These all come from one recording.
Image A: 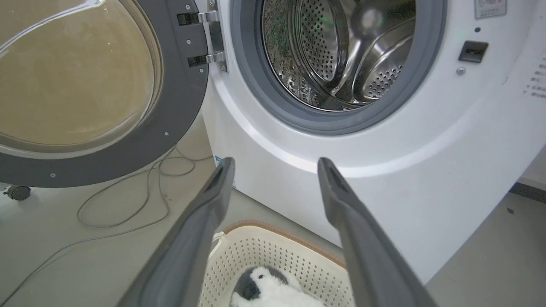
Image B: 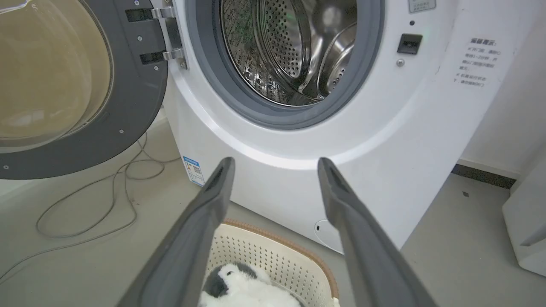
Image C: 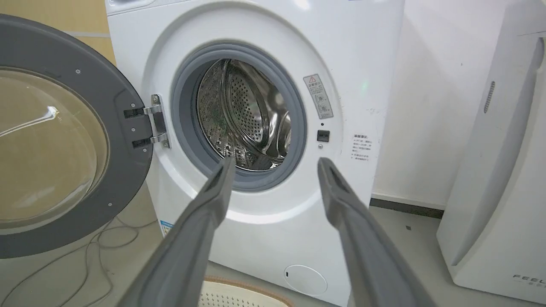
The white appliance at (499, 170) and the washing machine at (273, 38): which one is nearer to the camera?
The washing machine is the nearer one.

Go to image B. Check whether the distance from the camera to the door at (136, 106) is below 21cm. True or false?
False.

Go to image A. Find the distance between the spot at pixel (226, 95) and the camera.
Depth: 48.9cm.

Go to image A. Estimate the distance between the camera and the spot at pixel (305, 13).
It's roughly 65.1cm from the lens.

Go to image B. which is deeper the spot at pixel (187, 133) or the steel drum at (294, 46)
Looks like the steel drum at (294, 46).

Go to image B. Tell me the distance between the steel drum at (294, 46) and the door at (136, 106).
roughly 49.7cm

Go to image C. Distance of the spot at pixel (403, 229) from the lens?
It's about 80.5cm away.

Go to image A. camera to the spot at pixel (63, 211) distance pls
67.3cm from the camera.

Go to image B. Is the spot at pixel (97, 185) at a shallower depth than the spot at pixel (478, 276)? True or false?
False.

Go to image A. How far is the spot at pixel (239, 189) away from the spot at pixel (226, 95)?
Close to 30.1cm.

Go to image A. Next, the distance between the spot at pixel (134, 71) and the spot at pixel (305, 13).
Best guess: 53.7cm.

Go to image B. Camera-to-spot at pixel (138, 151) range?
I'd say 91.9cm.

